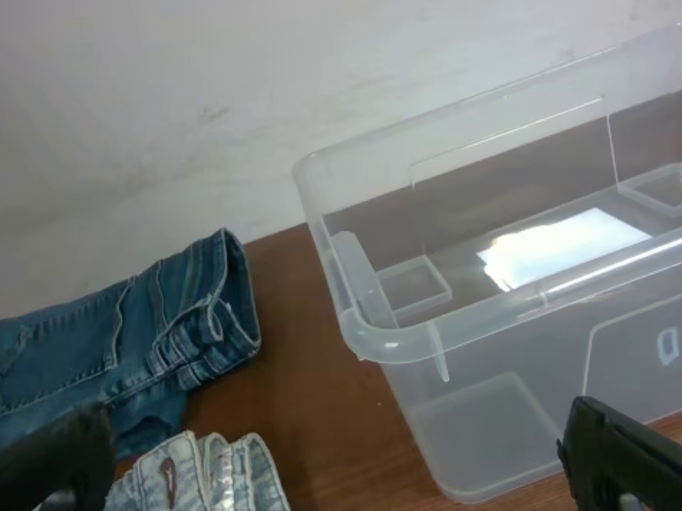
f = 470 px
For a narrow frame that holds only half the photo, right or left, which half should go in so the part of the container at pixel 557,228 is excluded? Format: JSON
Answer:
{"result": "left"}
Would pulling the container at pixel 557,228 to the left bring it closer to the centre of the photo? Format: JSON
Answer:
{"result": "yes"}
